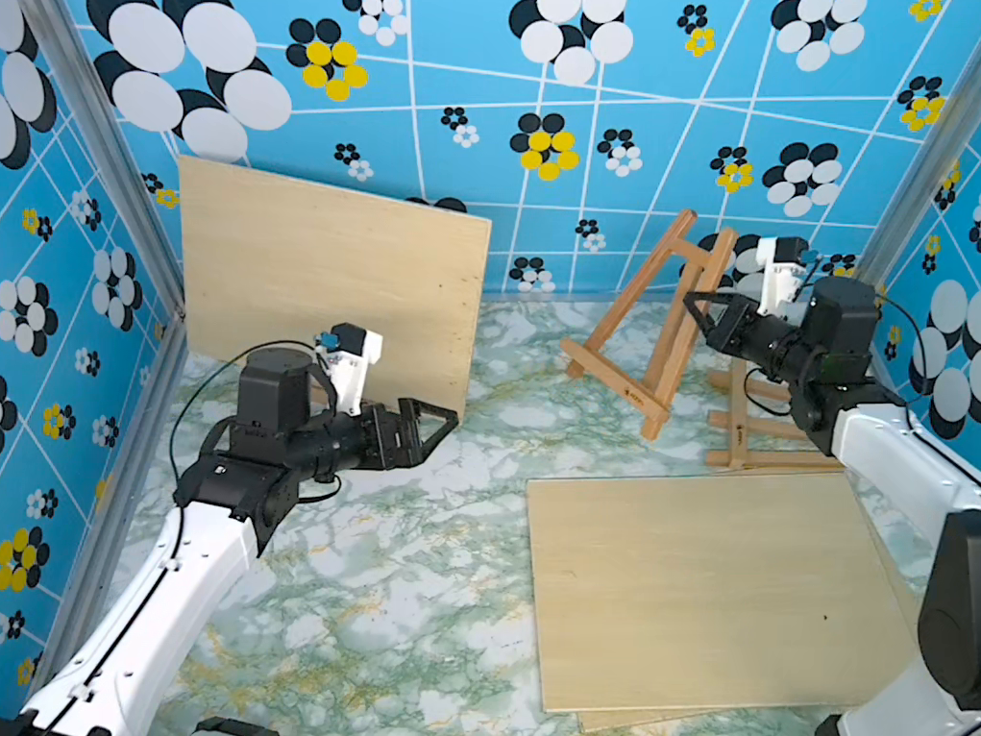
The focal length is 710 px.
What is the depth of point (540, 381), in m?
1.119
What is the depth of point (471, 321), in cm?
93.0
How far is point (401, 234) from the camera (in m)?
0.913
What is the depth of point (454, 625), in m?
0.881
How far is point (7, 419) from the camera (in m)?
0.835
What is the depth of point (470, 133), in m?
1.035
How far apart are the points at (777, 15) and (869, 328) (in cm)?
47.0
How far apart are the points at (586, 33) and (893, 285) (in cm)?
67.4
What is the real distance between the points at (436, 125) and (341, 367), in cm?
48.1
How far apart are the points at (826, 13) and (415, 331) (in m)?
0.664
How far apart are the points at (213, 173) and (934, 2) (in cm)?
94.8
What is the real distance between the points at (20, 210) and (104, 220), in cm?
19.0
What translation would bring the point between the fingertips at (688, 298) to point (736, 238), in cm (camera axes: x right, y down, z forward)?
4.9, -6.9, -3.0
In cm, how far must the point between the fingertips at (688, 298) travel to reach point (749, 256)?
9.7
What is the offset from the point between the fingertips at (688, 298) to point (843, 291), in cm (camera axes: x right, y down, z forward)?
9.8, 0.9, -18.0
